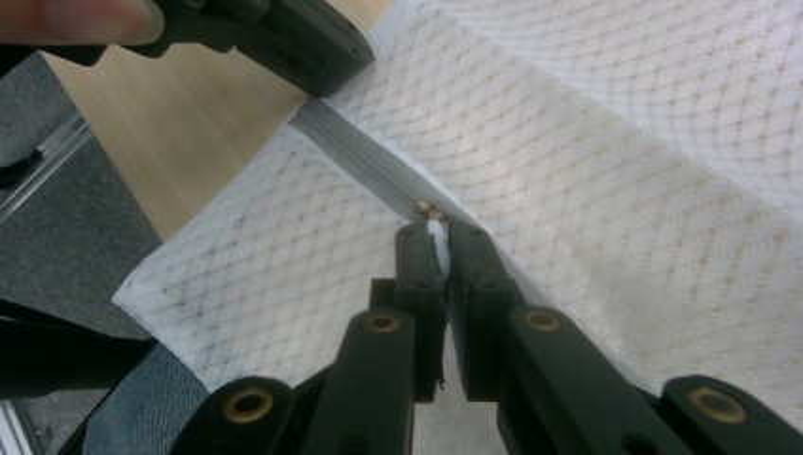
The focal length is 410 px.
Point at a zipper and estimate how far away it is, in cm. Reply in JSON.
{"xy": [360, 158], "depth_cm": 14.4}
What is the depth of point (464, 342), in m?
0.075
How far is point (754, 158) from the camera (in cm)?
11.7
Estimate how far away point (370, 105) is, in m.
0.148
